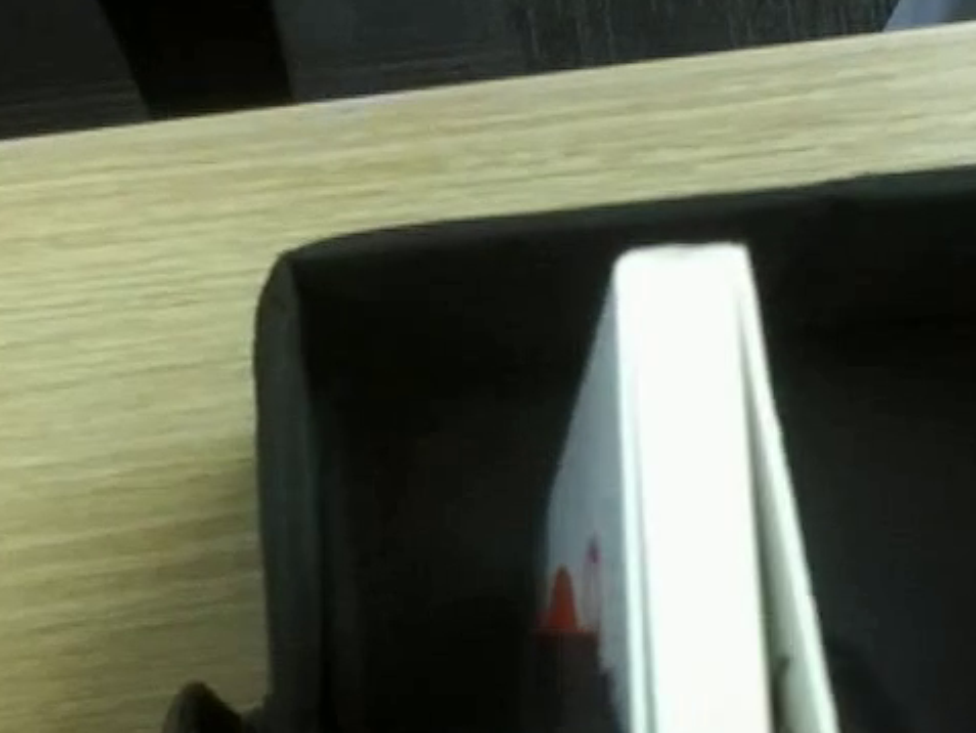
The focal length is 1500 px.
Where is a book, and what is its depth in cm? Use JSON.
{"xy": [670, 574], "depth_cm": 15.4}
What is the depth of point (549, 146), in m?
0.283
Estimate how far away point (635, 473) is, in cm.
15.9
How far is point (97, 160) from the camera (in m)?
0.285
